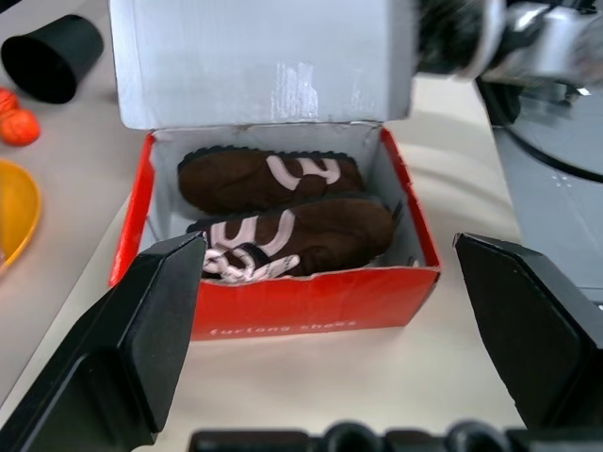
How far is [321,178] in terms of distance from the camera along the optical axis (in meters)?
0.296

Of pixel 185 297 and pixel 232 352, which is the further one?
pixel 232 352

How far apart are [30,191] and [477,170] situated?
451 mm

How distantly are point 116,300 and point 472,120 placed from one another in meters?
0.485

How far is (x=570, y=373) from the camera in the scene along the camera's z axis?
6.1 centimetres

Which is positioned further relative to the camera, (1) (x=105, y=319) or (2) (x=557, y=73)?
(2) (x=557, y=73)

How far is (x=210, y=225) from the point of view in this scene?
266 millimetres

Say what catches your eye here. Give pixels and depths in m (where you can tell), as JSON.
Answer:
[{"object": "shoes", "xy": [284, 217], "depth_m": 0.270}, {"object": "black cup", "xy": [52, 56]}]

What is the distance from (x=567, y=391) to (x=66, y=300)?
32.9cm

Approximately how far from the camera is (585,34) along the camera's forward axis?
0.856 feet

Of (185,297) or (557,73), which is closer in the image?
(185,297)

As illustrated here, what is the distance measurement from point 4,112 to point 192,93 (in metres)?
0.272

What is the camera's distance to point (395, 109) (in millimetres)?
290

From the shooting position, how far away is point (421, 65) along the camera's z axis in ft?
0.957

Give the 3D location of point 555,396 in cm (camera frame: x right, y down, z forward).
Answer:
(4.5, 3.0, 6.4)

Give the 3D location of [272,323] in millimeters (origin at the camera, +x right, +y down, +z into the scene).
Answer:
(-20, 67, 260)

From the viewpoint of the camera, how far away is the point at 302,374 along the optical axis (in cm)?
26.1

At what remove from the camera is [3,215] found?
334 millimetres
